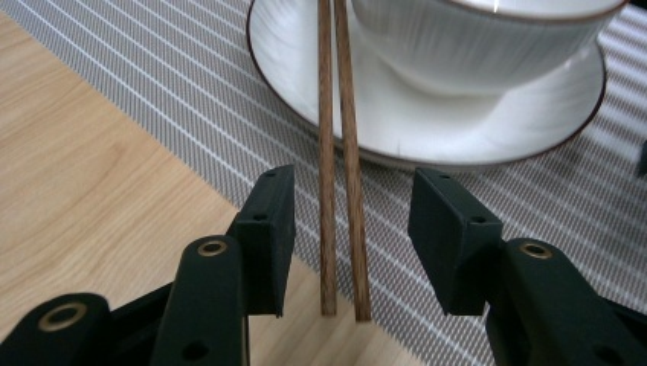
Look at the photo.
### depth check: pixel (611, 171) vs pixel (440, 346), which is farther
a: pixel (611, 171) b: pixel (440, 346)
a

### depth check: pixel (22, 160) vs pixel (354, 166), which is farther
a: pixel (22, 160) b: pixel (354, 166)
a

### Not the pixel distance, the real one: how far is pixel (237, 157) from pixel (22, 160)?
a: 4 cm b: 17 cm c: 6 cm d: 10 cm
d

